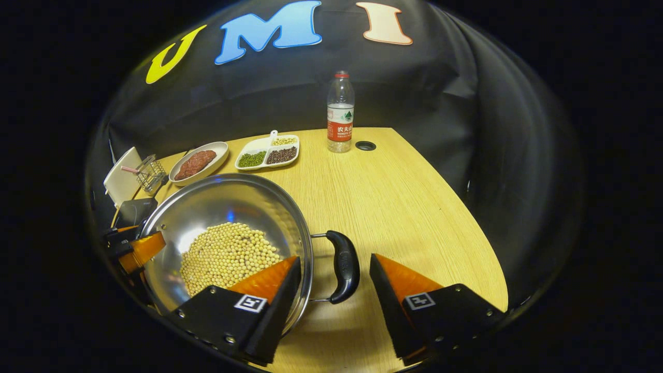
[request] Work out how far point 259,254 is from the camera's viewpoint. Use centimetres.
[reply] approximately 18.0 centimetres
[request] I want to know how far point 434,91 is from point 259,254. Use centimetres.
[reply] approximately 67.3 centimetres
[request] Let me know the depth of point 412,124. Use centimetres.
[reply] approximately 48.8 centimetres
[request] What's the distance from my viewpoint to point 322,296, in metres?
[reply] approximately 0.153 metres
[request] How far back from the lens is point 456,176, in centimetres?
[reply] approximately 54.7 centimetres
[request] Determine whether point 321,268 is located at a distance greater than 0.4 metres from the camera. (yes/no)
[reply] no
